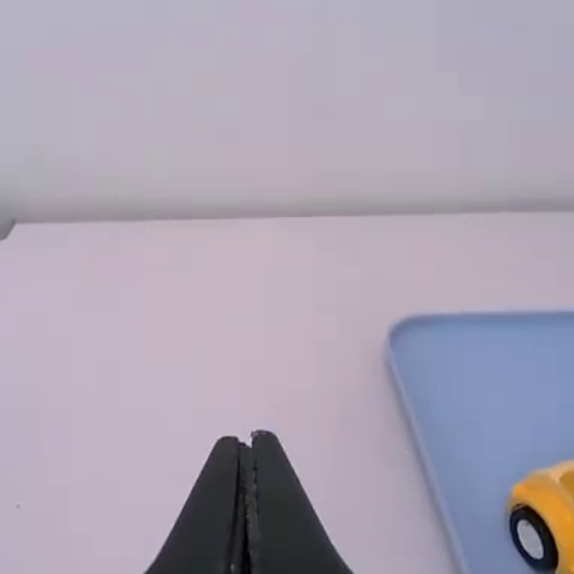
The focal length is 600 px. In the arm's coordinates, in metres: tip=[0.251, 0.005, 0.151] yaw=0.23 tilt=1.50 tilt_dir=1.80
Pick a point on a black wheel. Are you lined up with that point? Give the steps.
Black wheel: pixel (532, 536)
Spot straight below the gripper: below the image
Gap right in the image ≈ 0.131 m
Gap up in the image ≈ 0.109 m
Image right, in the arm's axes = (cos(yaw), sin(yaw)) = (cos(0.23), sin(0.23)) = (0.974, 0.228)
Image up, in the arm's axes = (-sin(yaw), cos(yaw)) = (-0.228, 0.974)
Move = gap right × image right + gap up × image up = 0.131 × (0.974, 0.228) + 0.109 × (-0.228, 0.974) = (0.103, 0.136) m
Goal = tip + move = (0.251, 0.005) + (0.103, 0.136) = (0.354, 0.141) m
Distance to move = √(0.103² + 0.136²) = 0.171 m
Lined up (within 0.02 m)? 0.171 ≥ 0.02, so no
